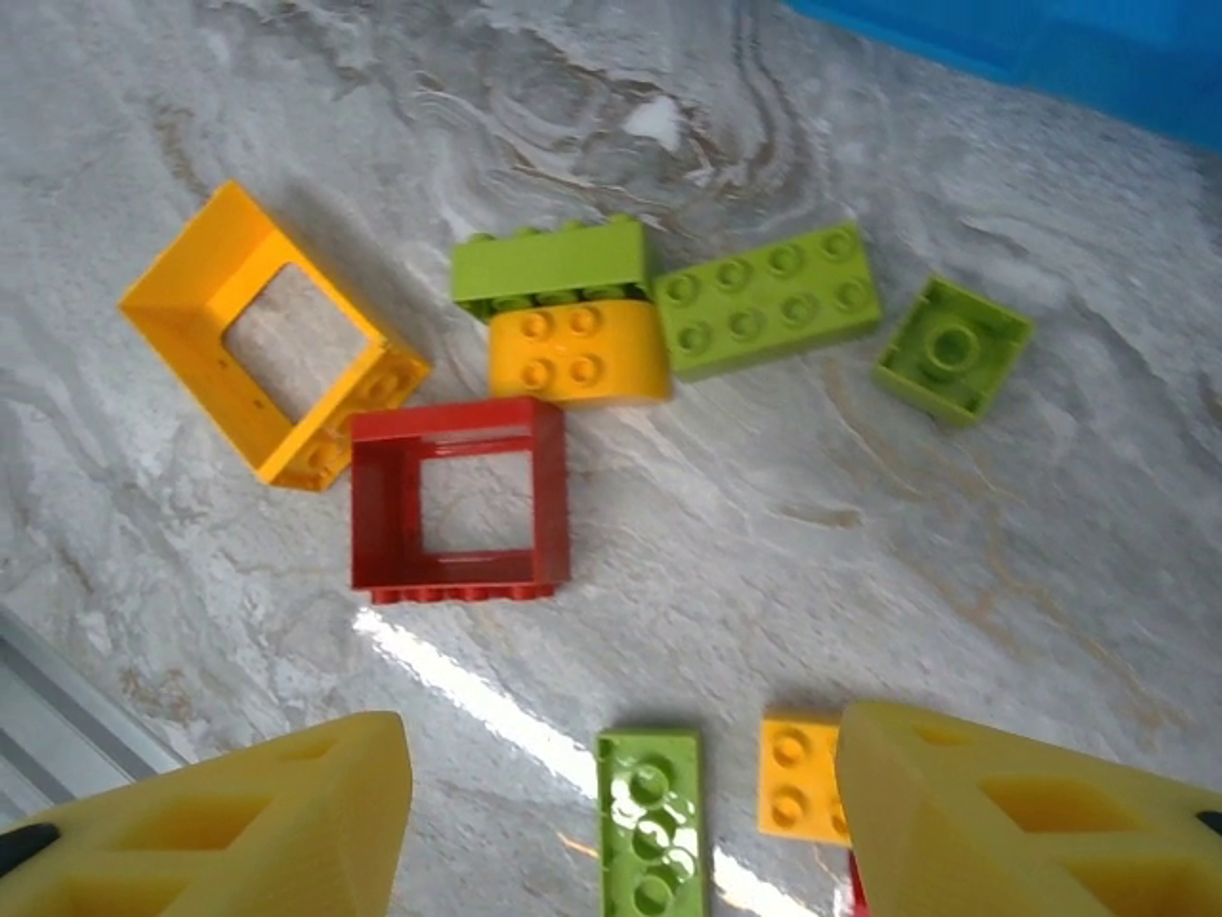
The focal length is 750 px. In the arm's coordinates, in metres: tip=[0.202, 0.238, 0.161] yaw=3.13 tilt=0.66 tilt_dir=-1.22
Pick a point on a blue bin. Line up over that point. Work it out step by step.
Blue bin: pixel (1138, 62)
Spot straight below the gripper: (742, 646)
Offset right in the picture ~ 0.110 m
Offset up in the picture ~ 0.147 m
Picture right, in the arm's axes = (cos(yaw), sin(yaw)) = (cos(3.13), sin(3.13)) = (-1.000, 0.012)
Picture up, in the arm's axes = (-sin(yaw), cos(yaw)) = (-0.012, -1.000)
Move = offset right * picture right + offset up * picture up = 0.110 * (-1.000, 0.012) + 0.147 * (-0.012, -1.000) = (-0.112, -0.146) m
Goal = tip + move = (0.202, 0.238) + (-0.112, -0.146) = (0.090, 0.092) m
Distance to move = sqrt((-0.112)**2 + (-0.146)**2) = 0.184 m
Already lined up (within 0.02 m)? 0.184 >= 0.02, so no
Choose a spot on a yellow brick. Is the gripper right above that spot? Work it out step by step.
Yellow brick: pixel (575, 354)
Spot straight below the gripper: (742, 646)
Offset right in the picture ~ -0.047 m
Offset up in the picture ~ 0.092 m
Picture right, in the arm's axes = (cos(yaw), sin(yaw)) = (cos(3.13), sin(3.13)) = (-1.000, 0.012)
Picture up, in the arm's axes = (-sin(yaw), cos(yaw)) = (-0.012, -1.000)
Move = offset right * picture right + offset up * picture up = -0.047 * (-1.000, 0.012) + 0.092 * (-0.012, -1.000) = (0.046, -0.093) m
Goal = tip + move = (0.202, 0.238) + (0.046, -0.093) = (0.248, 0.145) m
Distance to move = sqrt(0.046**2 + (-0.093)**2) = 0.104 m
Lined up (within 0.02 m)? 0.104 >= 0.02, so no
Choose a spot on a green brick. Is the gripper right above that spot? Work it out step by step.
Green brick: pixel (652, 822)
Spot straight below the gripper: (742, 646)
Offset right in the picture ~ -0.028 m
Offset up in the picture ~ -0.051 m
Picture right, in the arm's axes = (cos(yaw), sin(yaw)) = (cos(3.13), sin(3.13)) = (-1.000, 0.012)
Picture up, in the arm's axes = (-sin(yaw), cos(yaw)) = (-0.012, -1.000)
Move = offset right * picture right + offset up * picture up = -0.028 * (-1.000, 0.012) + (-0.051) * (-0.012, -1.000) = (0.029, 0.051) m
Goal = tip + move = (0.202, 0.238) + (0.029, 0.051) = (0.231, 0.289) m
Distance to move = sqrt(0.029**2 + 0.051**2) = 0.059 m
Lined up (within 0.02 m)? 0.059 >= 0.02, so no
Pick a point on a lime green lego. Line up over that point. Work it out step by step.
Lime green lego: pixel (948, 362)
Spot straight below the gripper: (742, 646)
Offset right in the picture ~ 0.064 m
Offset up in the picture ~ 0.081 m
Picture right, in the arm's axes = (cos(yaw), sin(yaw)) = (cos(3.13), sin(3.13)) = (-1.000, 0.012)
Picture up, in the arm's axes = (-sin(yaw), cos(yaw)) = (-0.012, -1.000)
Move = offset right * picture right + offset up * picture up = 0.064 * (-1.000, 0.012) + 0.081 * (-0.012, -1.000) = (-0.065, -0.080) m
Goal = tip + move = (0.202, 0.238) + (-0.065, -0.080) = (0.137, 0.158) m
Distance to move = sqrt((-0.065)**2 + (-0.080)**2) = 0.103 m
Already lined up (within 0.02 m)? 0.103 >= 0.02, so no
